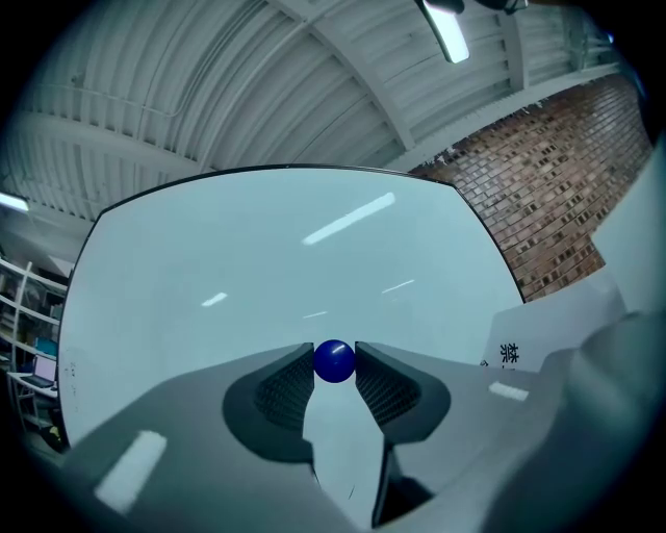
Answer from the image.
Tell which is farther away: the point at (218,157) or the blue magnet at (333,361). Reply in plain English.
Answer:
Of the pair the point at (218,157) and the blue magnet at (333,361), the one farther out is the point at (218,157).
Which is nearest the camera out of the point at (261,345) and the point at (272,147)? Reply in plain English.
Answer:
Weighing the point at (261,345) against the point at (272,147) for camera distance, the nearer is the point at (261,345).
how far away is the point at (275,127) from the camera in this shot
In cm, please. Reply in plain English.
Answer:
The camera depth at the point at (275,127) is 102.3 centimetres.
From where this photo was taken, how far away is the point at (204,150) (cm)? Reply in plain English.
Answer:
The camera is separated from the point at (204,150) by 94.5 centimetres.
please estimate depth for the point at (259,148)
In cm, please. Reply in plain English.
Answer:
In this image, the depth of the point at (259,148) is roughly 113.9 centimetres.
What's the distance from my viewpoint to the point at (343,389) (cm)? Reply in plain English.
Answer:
The picture puts the point at (343,389) at a depth of 13.6 centimetres.
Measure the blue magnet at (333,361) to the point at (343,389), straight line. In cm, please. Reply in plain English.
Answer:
The blue magnet at (333,361) and the point at (343,389) are 7.1 centimetres apart.
